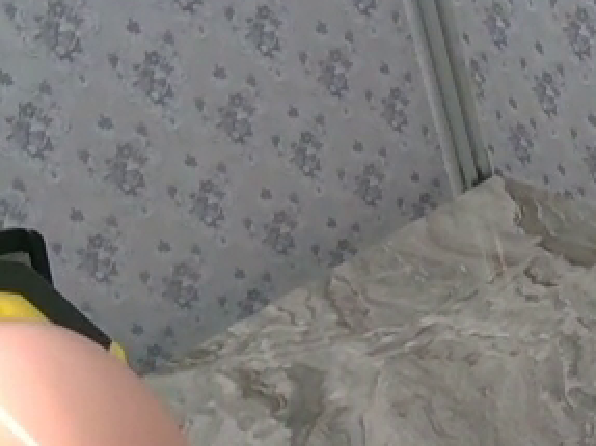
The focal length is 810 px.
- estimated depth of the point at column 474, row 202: 84.9 centimetres.
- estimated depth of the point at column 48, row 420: 9.4 centimetres.
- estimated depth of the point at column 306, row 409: 63.3 centimetres.
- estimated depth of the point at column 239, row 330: 77.6 centimetres.
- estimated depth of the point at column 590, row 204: 76.6 centimetres.
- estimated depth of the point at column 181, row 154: 79.6 centimetres.
